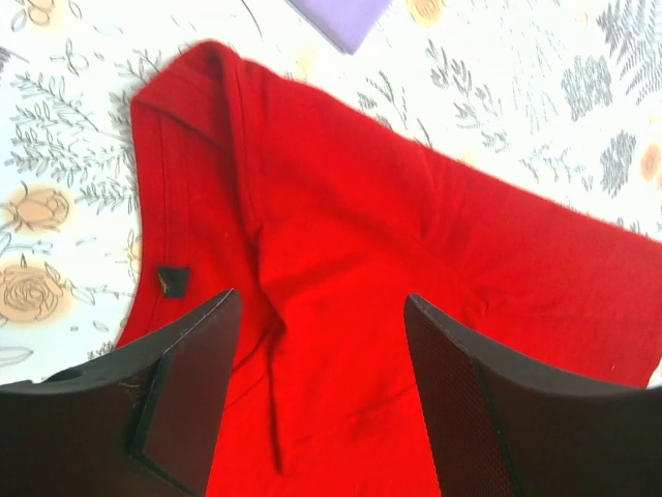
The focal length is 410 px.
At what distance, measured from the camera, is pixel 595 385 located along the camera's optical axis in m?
0.067

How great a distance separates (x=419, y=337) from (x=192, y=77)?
0.146 m

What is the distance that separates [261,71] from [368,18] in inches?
2.80

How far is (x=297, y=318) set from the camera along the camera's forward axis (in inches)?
9.10

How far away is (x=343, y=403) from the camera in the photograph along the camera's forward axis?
0.904 ft

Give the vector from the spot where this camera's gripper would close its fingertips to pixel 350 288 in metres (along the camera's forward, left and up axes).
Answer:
(0.103, -0.018, -0.004)

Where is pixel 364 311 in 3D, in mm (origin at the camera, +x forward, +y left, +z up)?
(264, -27, -38)

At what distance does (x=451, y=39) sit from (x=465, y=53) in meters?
0.015

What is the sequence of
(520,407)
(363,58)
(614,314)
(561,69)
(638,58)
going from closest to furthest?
(520,407)
(363,58)
(561,69)
(638,58)
(614,314)

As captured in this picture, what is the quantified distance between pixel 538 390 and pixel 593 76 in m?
0.368

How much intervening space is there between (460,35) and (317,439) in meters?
0.280

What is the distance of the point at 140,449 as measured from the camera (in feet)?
0.235

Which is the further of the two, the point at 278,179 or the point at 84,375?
the point at 278,179

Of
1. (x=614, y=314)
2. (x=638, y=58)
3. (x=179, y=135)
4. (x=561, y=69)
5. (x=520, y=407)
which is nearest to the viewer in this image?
(x=520, y=407)

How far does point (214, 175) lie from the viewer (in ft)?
0.662

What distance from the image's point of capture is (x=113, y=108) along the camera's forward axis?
0.587ft

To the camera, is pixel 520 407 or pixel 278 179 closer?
pixel 520 407

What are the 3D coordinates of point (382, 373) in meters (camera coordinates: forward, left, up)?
(0.285, -0.042, -0.085)

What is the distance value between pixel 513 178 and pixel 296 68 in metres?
0.194

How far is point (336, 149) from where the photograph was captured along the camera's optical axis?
0.711ft

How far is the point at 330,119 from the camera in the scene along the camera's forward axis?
8.32 inches

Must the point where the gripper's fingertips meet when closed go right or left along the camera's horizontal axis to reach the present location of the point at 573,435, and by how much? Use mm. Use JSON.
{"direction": "right", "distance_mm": 32}

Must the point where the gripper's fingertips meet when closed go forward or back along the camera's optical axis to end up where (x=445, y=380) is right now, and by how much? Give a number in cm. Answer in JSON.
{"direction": "back", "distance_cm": 5.1}

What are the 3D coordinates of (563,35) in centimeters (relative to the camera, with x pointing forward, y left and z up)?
(30.2, -18.1, 16.3)

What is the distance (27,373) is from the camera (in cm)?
18.7

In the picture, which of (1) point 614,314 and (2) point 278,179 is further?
(1) point 614,314

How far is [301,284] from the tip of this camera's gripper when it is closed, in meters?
0.082
